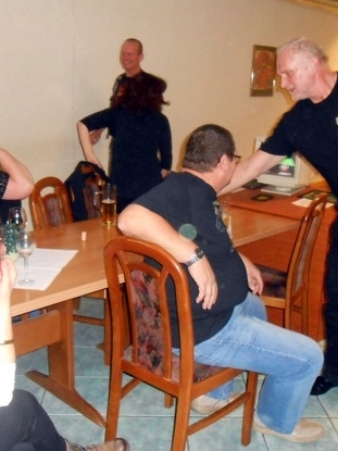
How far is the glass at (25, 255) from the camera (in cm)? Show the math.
Opposite edges: (25, 231), (25, 284)
True size ~ 19.5 cm
Size in the image = 284 - 231 = 53 px
Focal length ~ 520 px
Distance from the camera = focal length * true size / size in the image = 520 * 19.5 / 53 = 191.3 cm
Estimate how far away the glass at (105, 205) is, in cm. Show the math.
Opposite edges: (107, 183), (107, 227)
True size ~ 24.4 cm
Size in the image = 227 - 183 = 44 px
Distance from the camera = focal length * true size / size in the image = 520 * 24.4 / 44 = 288.4 cm
